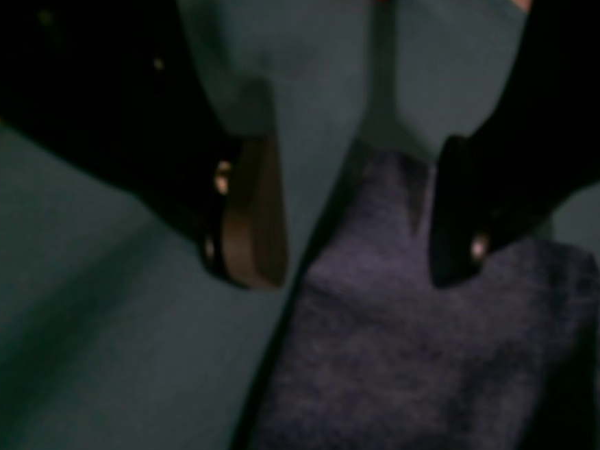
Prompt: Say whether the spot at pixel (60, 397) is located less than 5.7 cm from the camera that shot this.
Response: no

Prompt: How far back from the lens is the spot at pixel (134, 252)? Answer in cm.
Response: 11.5 cm

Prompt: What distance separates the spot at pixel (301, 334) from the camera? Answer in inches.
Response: 4.6 in

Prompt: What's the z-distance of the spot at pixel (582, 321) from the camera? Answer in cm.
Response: 13.9 cm

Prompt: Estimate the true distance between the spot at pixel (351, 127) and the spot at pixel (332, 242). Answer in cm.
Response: 5.8 cm

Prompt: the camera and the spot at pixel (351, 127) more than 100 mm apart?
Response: yes

